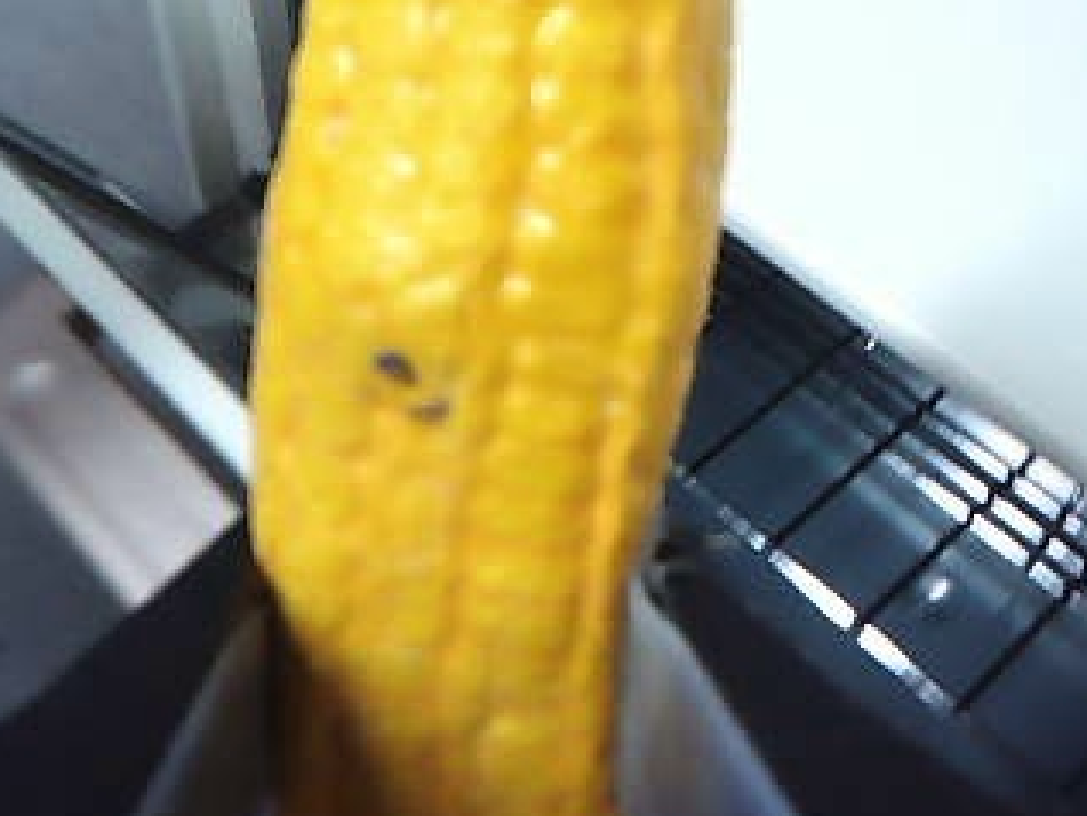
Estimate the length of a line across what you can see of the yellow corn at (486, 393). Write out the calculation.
Actual span ≈ 3.1 cm
Endpoints: (253, 373), (680, 411)
Span in the image = √((680 - 253)² + (411 - 373)²) = 429 px
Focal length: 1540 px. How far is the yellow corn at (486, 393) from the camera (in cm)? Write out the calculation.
Distance = focal length · actual span / span in the image = 1540 · 3.1 / 429 = 11.1 cm
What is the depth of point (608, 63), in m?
0.101
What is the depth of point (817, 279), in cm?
23.3
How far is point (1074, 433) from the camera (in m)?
0.211
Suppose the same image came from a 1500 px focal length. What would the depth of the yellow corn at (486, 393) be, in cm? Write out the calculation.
Distance = focal length · actual span / span in the image = 1500 · 3.1 / 429 = 10.8 cm
